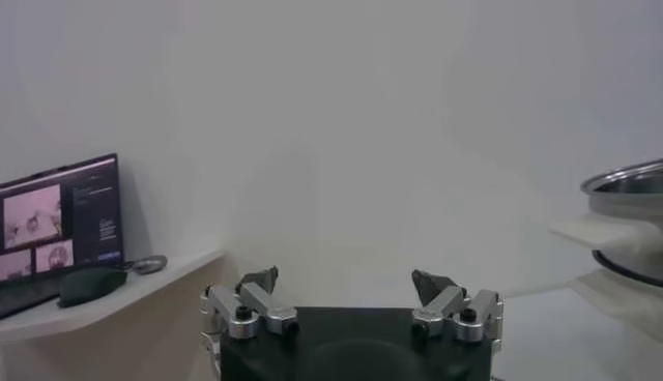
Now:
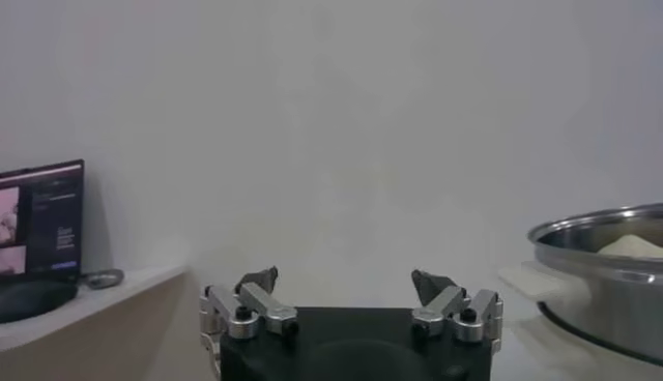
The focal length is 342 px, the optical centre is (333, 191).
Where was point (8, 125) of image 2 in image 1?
[43, 126]
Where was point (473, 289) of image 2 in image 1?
[514, 254]
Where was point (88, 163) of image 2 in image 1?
[121, 155]
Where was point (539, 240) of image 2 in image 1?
[594, 190]
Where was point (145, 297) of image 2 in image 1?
[187, 282]
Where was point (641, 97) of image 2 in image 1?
out of view
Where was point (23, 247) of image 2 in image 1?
[69, 241]
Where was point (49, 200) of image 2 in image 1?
[88, 194]
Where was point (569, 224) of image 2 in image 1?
[624, 174]
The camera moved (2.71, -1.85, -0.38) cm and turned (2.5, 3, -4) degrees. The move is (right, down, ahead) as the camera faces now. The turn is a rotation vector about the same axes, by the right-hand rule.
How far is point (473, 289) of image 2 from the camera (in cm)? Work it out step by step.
In image 1: (514, 254)
Lens distortion: small
With the camera's turn undone = (514, 254) rotated by (-2.5, -3, 4) degrees = (488, 279)
Shift in x = 488 - 473 = 15 px
Pixels from centre = 488 - 333 = 155 px
Depth = (focal length * move right - pixels from centre * move ahead) / shift = (342 * 2.71 - 155 * (-0.38)) / 15 = (926.82 - (-58.9)) / 15 = 985.72 / 15 = 65.7 cm
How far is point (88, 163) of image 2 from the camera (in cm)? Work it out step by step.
In image 1: (121, 155)
Lens distortion: small
With the camera's turn undone = (121, 155) rotated by (-2.5, -3, 4) degrees = (99, 153)
Shift in x = 99 - 88 = 11 px
Pixels from centre = 99 - 333 = -234 px
Depth = (focal length * move right - pixels from centre * move ahead) / shift = (342 * 2.71 - (-234) * (-0.38)) / 11 = (926.82 - 88.92) / 11 = 837.9 / 11 = 76.2 cm
